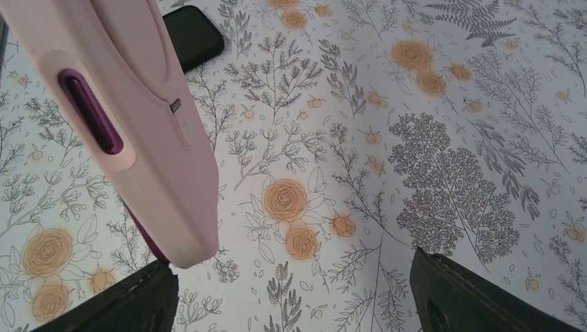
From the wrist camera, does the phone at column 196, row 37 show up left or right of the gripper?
The phone at column 196, row 37 is positioned to the gripper's left.

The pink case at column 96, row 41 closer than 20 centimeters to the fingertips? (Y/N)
Y

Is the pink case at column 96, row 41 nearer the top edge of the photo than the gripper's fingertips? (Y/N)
Y.

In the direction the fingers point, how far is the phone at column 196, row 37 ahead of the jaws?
For the fingertips to be even with the phone at column 196, row 37, the arm must advance 0.280 meters.

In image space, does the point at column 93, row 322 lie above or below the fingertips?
The point at column 93, row 322 appears below the fingertips in the 2D image.

